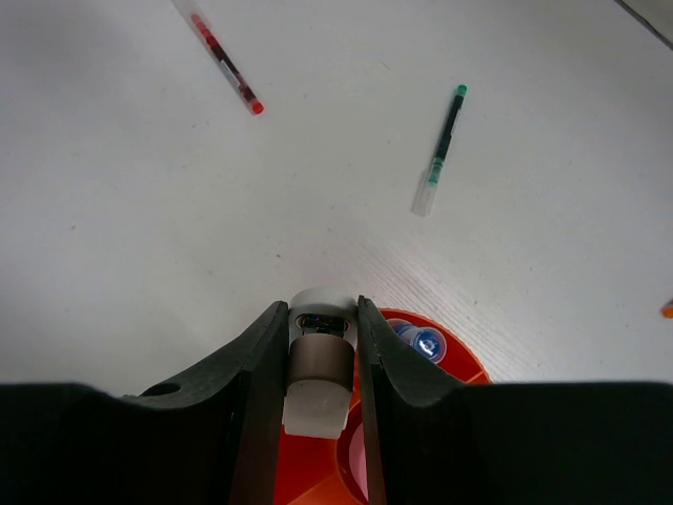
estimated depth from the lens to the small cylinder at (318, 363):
5.0 inches.
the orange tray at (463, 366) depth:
9.9 inches.
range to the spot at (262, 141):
14.4 inches.
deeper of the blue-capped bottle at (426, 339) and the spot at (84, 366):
The spot at (84, 366).
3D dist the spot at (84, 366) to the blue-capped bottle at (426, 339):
10.3 inches.
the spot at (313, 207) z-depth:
14.1 inches.
